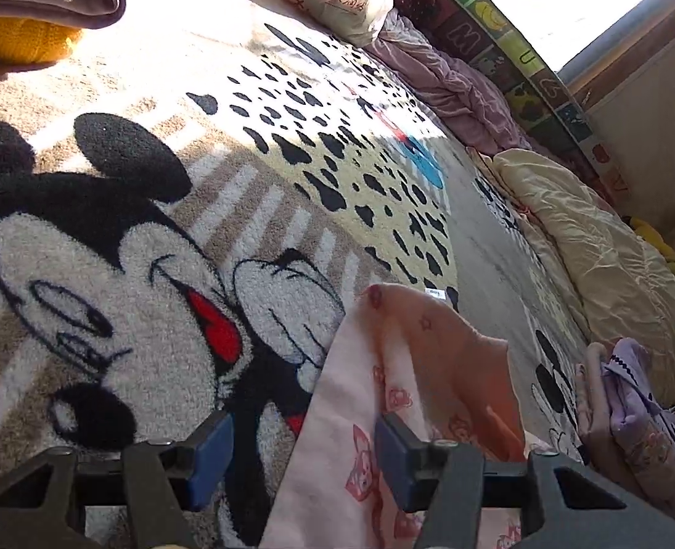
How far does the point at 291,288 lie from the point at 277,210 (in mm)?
67

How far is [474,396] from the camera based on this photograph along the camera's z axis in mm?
295

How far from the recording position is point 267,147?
347 mm

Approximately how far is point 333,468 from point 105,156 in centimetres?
19.1

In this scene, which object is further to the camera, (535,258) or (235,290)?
(535,258)

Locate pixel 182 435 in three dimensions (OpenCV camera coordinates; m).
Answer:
(-0.057, 0.058, 0.154)

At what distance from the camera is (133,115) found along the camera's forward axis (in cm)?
25.0

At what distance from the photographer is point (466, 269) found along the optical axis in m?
0.53

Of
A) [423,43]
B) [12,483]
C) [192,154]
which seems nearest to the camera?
[12,483]

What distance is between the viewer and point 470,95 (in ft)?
4.06

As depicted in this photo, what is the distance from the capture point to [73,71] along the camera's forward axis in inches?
9.26

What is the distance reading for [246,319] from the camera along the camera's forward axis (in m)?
0.22

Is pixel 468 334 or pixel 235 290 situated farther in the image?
pixel 468 334

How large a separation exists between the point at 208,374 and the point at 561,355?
24.85 inches

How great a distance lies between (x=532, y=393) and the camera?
456mm

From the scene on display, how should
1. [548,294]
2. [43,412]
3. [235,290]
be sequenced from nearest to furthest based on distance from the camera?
[43,412] → [235,290] → [548,294]

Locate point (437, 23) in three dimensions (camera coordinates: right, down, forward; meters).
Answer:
(0.371, -0.916, 1.463)

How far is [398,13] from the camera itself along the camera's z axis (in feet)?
4.09

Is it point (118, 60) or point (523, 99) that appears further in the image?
point (523, 99)

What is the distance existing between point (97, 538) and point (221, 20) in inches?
21.99

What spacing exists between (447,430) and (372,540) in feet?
0.34

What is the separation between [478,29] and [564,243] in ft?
3.04

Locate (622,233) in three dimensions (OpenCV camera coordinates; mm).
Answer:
(743, -122, 1026)
